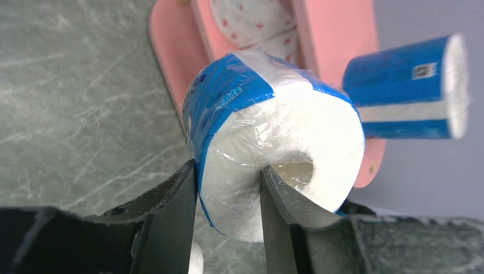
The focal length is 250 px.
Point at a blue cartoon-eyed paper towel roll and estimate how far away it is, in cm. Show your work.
Pixel: (406, 81)
Endpoints: (405, 45), (405, 138)
Apparent span = 138 − 45 = 93 px
Physical span ≈ 10.1 cm
Depth = focal length × physical span ÷ apparent span = 250 × 10.1 ÷ 93 = 27.2 cm
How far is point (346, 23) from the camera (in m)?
0.302
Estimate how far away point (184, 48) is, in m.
0.524
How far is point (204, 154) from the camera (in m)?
0.121
